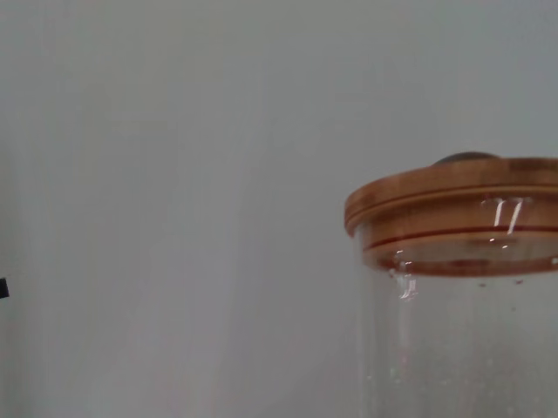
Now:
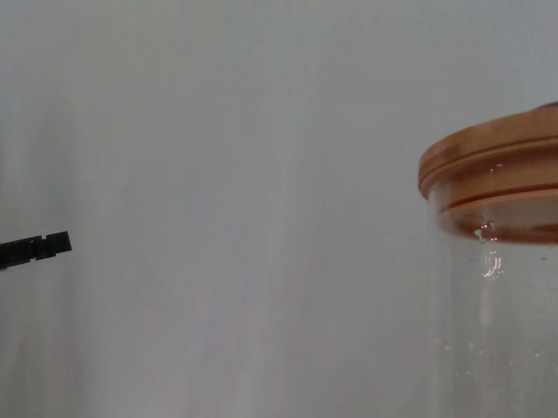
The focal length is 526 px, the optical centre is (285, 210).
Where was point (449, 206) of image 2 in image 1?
[370, 246]
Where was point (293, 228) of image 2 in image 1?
[235, 264]
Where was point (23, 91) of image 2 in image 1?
out of view
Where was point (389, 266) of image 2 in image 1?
[326, 296]
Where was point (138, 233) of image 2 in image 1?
[83, 274]
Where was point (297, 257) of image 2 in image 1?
[240, 291]
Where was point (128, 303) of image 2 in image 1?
[74, 343]
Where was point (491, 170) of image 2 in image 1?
[403, 215]
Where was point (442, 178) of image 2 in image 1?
[364, 221]
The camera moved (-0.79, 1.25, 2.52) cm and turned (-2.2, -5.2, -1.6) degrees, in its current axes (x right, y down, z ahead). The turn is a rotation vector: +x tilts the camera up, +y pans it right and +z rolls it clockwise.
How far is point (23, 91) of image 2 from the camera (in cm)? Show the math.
Same point in image 1: out of view, so can't triangulate
Depth: about 47.2 cm
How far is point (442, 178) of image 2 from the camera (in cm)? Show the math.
Same point in image 1: (364, 221)
Lens distortion: small
Without the rotation = (364, 221) rotated by (2.2, 5.2, 1.6) degrees = (414, 204)
Parallax in x = 414 - 442 = -28 px
Pixels from centre = 414 - 285 = 129 px
Depth = (focal length * move right - pixels from centre * move ahead) / parallax = (526 * (-0.79) - 129 * 2.52) / (-28) = (-415.54 - 325.08) / (-28) = -740.62 / (-28) = 26.5 cm
